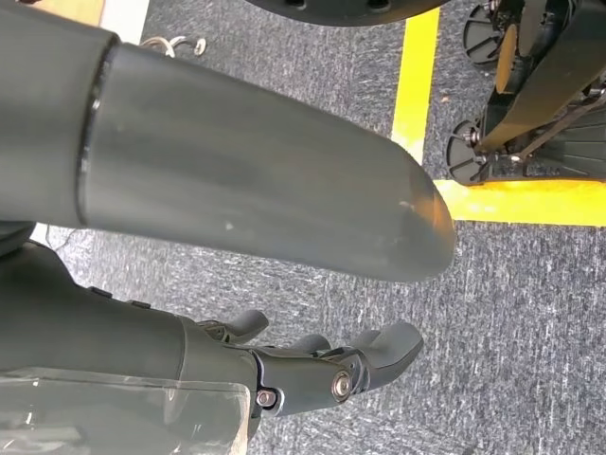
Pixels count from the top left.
Question: From where this photo was taken, how far away is the surface at (438,100)?
1. 63.2 in
2. 136.2 in
3. 29.3 in
Answer: 3. 29.3 in

Question: From where this photo was taken, how far away is the surface at (219,307)?
1. 12.4 in
2. 22.5 in
3. 40.7 in
Answer: 3. 40.7 in

Question: From where this photo was taken, how far away is the surface at (480,214)?
1. 36.7 in
2. 25.9 in
3. 13.0 in
4. 18.3 in
Answer: 2. 25.9 in

Question: From where this photo was taken, how far away is the surface at (177,260)?
1. 125.8 in
2. 206.3 in
3. 46.8 in
4. 76.7 in
Answer: 3. 46.8 in

Question: From where this photo was taken, how far away is the surface at (135,252)?
1. 32.5 in
2. 87.0 in
3. 53.2 in
4. 142.3 in
Answer: 3. 53.2 in

Question: From where this photo was taken, how far away is the surface at (225,275)?
1. 86.8 in
2. 40.9 in
Answer: 2. 40.9 in

Question: What is the direct line distance between the surface at (560,329) and the surface at (135,252)?
1. 47.6 in
2. 69.4 in
Answer: 1. 47.6 in

